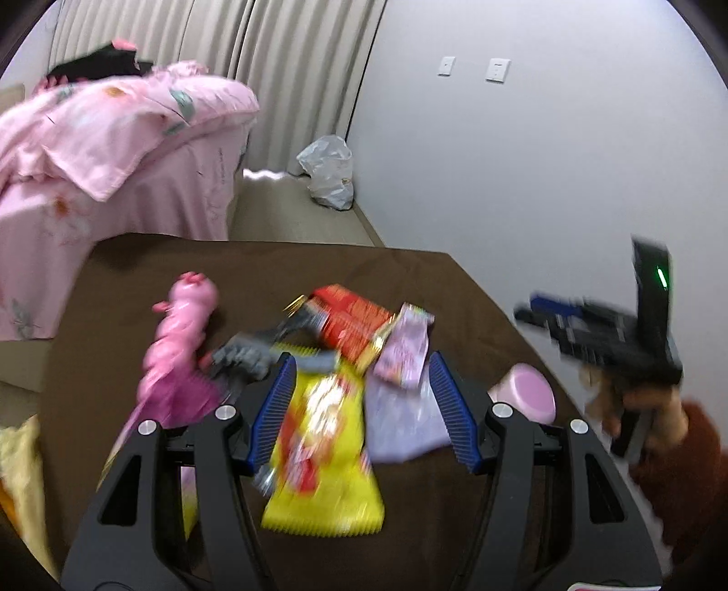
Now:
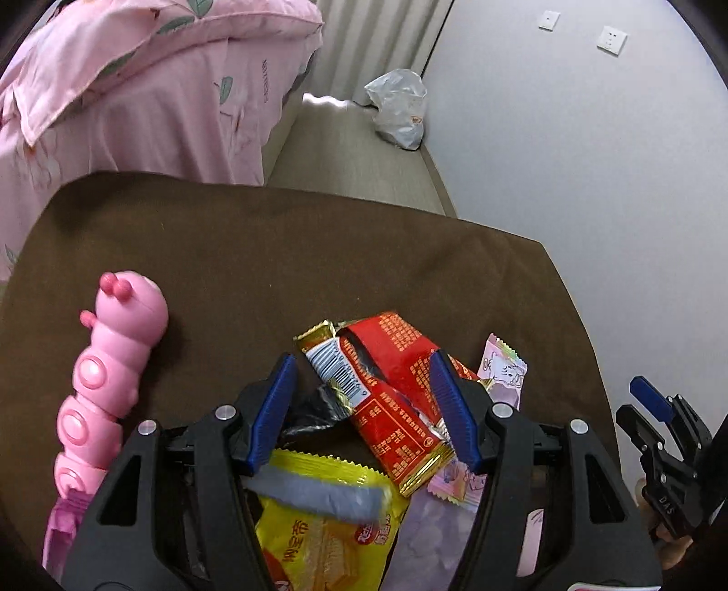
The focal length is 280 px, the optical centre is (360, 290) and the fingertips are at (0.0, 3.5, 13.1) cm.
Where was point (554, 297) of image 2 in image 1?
[459, 282]
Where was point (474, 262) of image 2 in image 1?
[388, 270]
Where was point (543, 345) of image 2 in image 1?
[452, 309]
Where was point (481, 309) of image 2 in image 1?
[395, 293]
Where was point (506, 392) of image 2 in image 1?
[415, 326]
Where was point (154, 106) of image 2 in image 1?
[165, 188]
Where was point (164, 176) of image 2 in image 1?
[176, 237]
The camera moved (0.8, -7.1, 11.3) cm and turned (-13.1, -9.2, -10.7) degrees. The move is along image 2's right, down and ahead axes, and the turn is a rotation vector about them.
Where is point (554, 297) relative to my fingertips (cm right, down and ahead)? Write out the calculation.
Same point in image 1: (459, 282)
Lens distortion: large, but it mostly cancels out here
Corrected for the turn = (459, 282) rotated by (13.1, 9.2, 10.7) degrees = (523, 239)
Parallax in y = 239 - 297 = -58 px
Pixels from centre = 239 - 290 = -51 px
Depth = (focal length · move down - pixels from centre · move ahead) / parallax = (280 · (-7.1) - (-51) · 11.3) / (-58) = (-1988 - (-576.3)) / (-58) = -1411.7 / (-58) = 24.3 cm
Right of the camera ≈ 20.6 cm
Down from the camera ≈ 0.7 cm
Offset = (right, down, depth) - fingertips = (20.6, 0.7, 24.3) - (0.0, 3.5, 13.1) = (20.6, -2.8, 11.2) cm
Would closing now pinch that exact spot? no
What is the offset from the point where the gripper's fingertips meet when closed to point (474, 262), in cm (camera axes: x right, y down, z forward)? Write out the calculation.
Same point in image 1: (388, 270)
Lens distortion: small
Corrected for the turn = (388, 270) rotated by (13.1, 9.2, 10.7) degrees = (447, 212)
Parallax in y = 212 - 262 = -50 px
Pixels from centre = 212 - 290 = -78 px
Depth = (focal length · move down - pixels from centre · move ahead) / parallax = (280 · (-7.1) - (-78) · 11.3) / (-50) = (-1988 - (-881.4)) / (-50) = -1106.6 / (-50) = 22.1 cm
Right of the camera ≈ 9.7 cm
Down from the camera ≈ -2.4 cm
Offset = (right, down, depth) - fingertips = (9.7, -2.4, 22.1) - (0.0, 3.5, 13.1) = (9.7, -5.9, 9.0) cm
Would closing now pinch that exact spot? no
